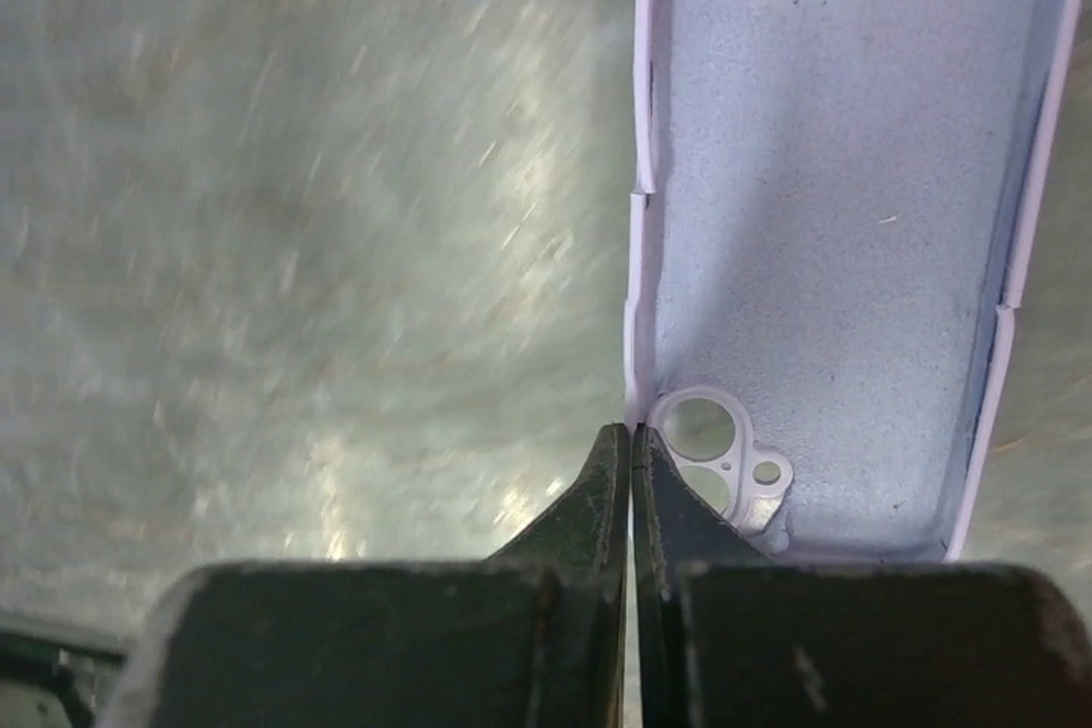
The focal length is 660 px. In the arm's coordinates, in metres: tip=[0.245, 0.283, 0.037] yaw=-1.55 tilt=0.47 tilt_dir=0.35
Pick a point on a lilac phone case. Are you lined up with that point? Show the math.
Lilac phone case: at (842, 228)
Where the gripper would land: (644, 401)
Gap right in the image ≈ 0.044 m
Gap up in the image ≈ 0.044 m
Image right, in the arm's axes = (cos(yaw), sin(yaw)) = (cos(-1.55), sin(-1.55)) = (0.021, -1.000)
Image up, in the arm's axes = (-sin(yaw), cos(yaw)) = (1.000, 0.021)
Move = gap right × image right + gap up × image up = 0.044 × (0.021, -1.000) + 0.044 × (1.000, 0.021) = (0.045, -0.043) m
Goal = tip + move = (0.245, 0.283) + (0.045, -0.043) = (0.290, 0.240) m
Distance to move = √(0.045² + (-0.043)²) = 0.062 m
Lined up (within 0.02 m)? 0.062 ≥ 0.02, so no
